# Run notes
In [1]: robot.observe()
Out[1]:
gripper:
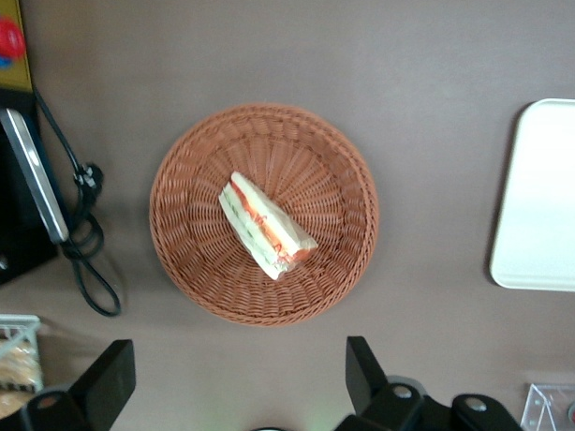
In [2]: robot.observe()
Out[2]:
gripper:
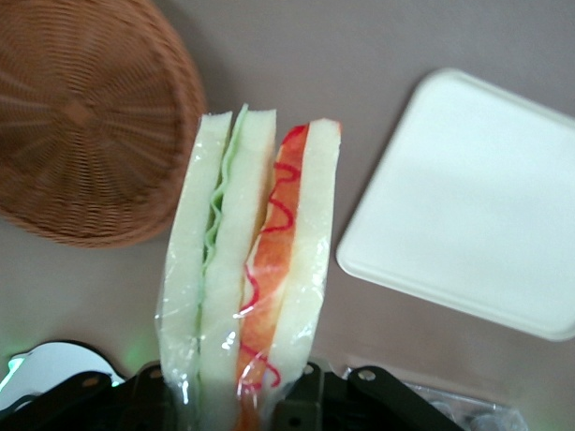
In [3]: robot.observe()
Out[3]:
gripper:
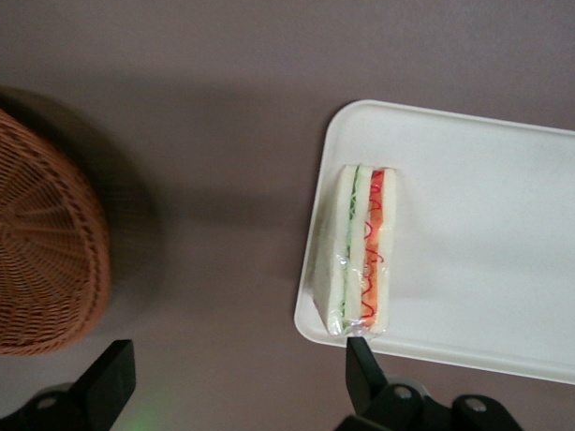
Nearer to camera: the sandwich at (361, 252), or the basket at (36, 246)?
the sandwich

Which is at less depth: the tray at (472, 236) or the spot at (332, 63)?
the spot at (332, 63)

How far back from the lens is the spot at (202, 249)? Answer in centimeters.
38.7 cm

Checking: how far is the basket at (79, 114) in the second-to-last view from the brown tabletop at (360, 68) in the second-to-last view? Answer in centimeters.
30.2 cm

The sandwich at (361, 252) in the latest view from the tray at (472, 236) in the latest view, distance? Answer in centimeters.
12.9 cm

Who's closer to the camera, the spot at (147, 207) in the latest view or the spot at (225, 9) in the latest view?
the spot at (225, 9) in the latest view

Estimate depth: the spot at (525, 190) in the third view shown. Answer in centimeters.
32.7 cm

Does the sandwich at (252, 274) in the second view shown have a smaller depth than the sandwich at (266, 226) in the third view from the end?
yes

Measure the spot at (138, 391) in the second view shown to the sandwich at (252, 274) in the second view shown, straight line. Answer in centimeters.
4.6 cm

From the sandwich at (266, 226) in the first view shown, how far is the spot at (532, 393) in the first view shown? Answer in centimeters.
52.3 cm

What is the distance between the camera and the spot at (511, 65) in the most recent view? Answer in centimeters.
29.0 cm

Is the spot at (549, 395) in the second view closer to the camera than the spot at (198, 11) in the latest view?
no

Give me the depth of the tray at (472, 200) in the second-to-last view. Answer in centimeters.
43.6 cm

